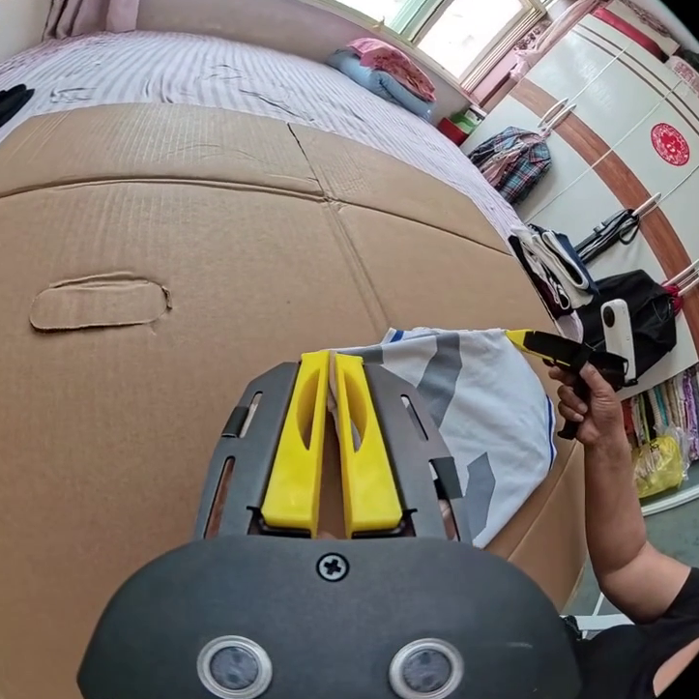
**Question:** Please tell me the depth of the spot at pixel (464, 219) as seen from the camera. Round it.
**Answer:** About 62 centimetres.

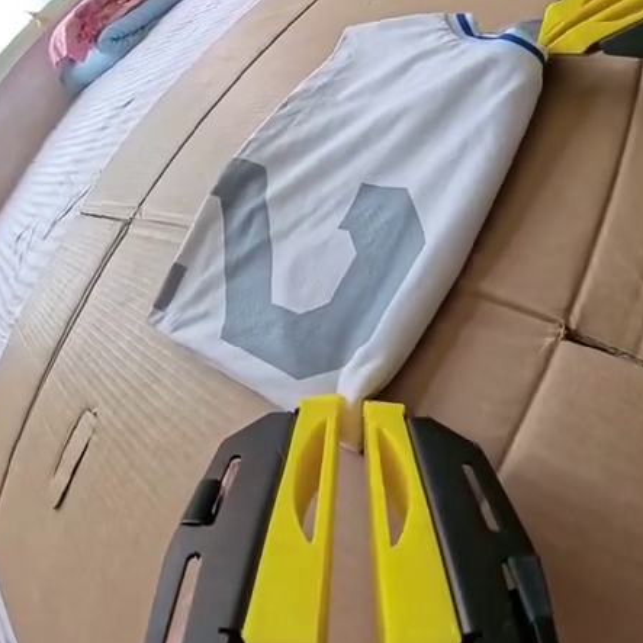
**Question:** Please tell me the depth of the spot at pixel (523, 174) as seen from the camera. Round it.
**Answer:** About 23 centimetres.

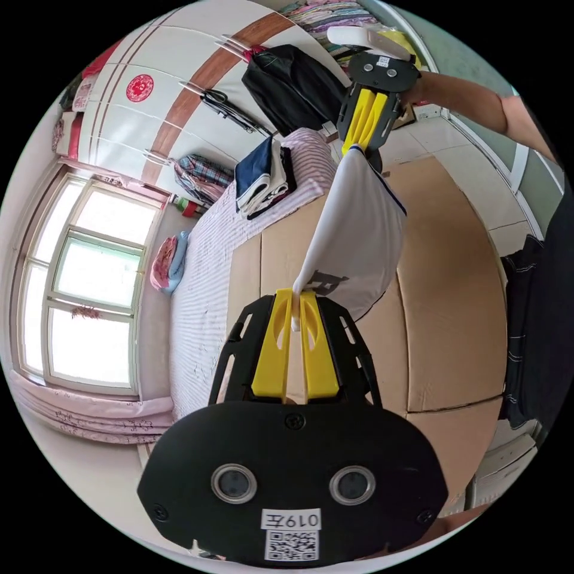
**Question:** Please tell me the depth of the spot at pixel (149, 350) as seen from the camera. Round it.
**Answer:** About 157 centimetres.

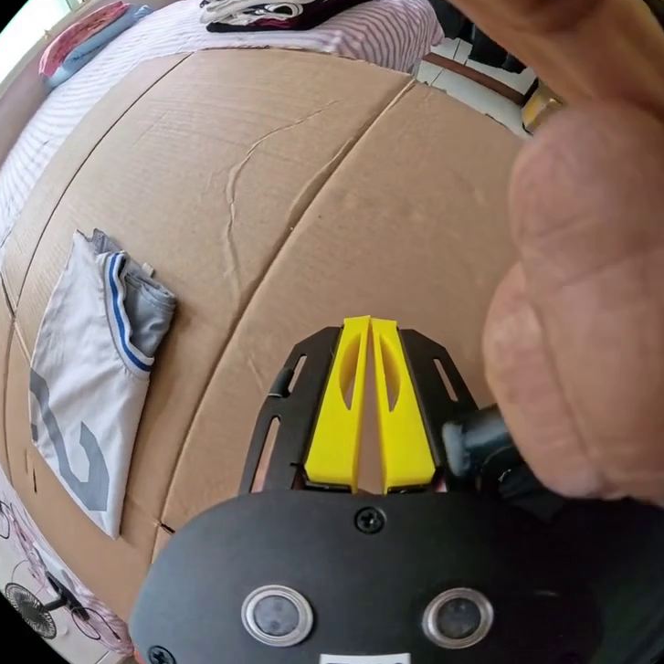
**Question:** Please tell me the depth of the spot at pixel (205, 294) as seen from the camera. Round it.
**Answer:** About 23 centimetres.

